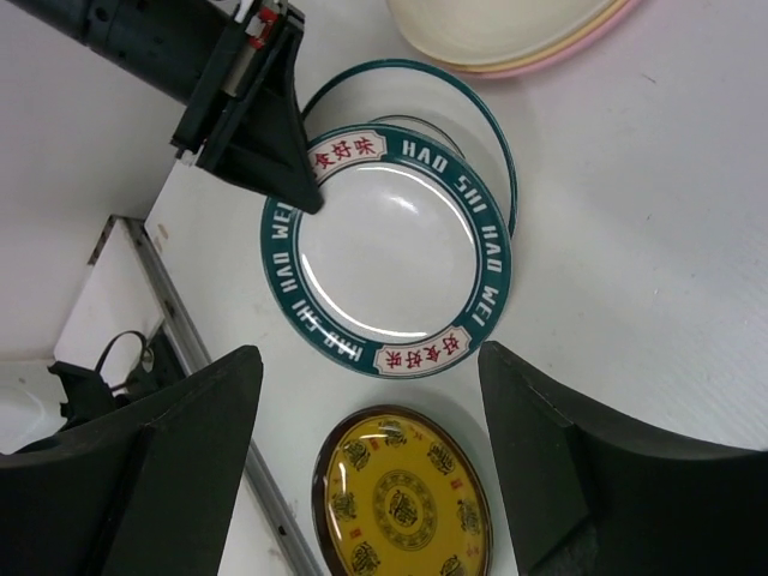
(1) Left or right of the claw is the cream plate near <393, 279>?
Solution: Right.
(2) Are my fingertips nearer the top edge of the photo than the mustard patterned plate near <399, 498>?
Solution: Yes.
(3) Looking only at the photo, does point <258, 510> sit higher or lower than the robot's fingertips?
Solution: Lower.
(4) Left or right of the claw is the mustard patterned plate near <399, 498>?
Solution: Right.
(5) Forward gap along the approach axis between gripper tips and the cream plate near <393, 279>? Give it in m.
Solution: 0.147 m.
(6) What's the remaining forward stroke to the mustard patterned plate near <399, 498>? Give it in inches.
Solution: 0.9 in.
